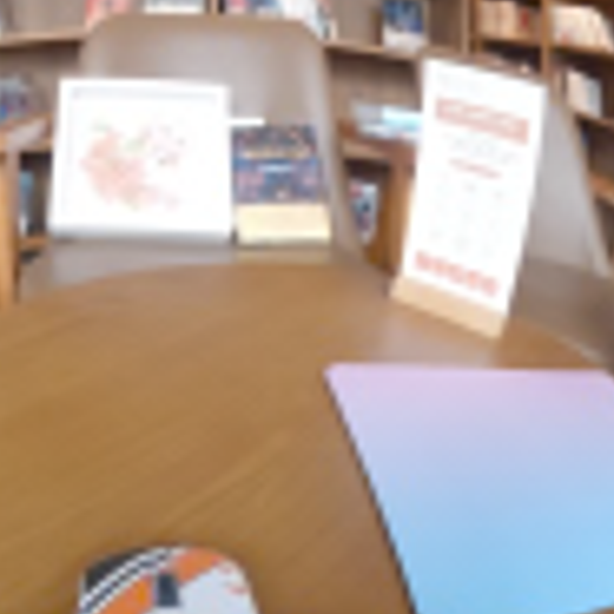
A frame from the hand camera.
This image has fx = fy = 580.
point [439, 207] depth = 0.483 m
point [155, 82] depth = 0.891 m
point [155, 280] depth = 0.479 m
